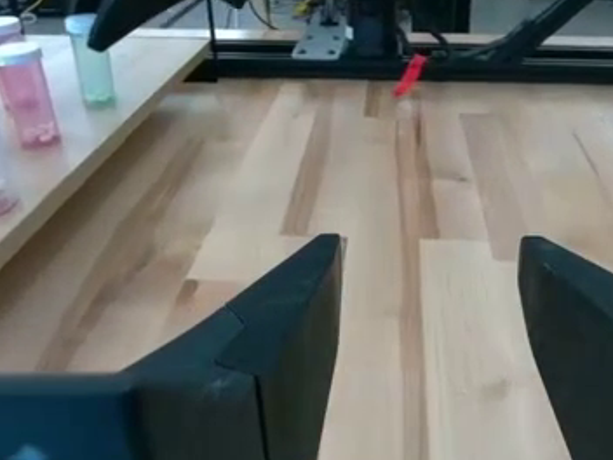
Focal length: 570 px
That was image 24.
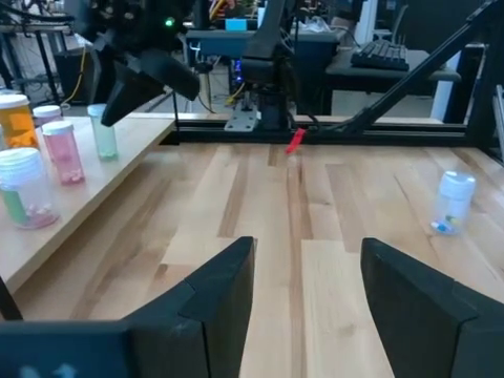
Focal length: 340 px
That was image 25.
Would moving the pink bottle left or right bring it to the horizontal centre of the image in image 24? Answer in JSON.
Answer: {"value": "right"}
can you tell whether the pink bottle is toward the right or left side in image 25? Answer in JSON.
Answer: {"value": "left"}
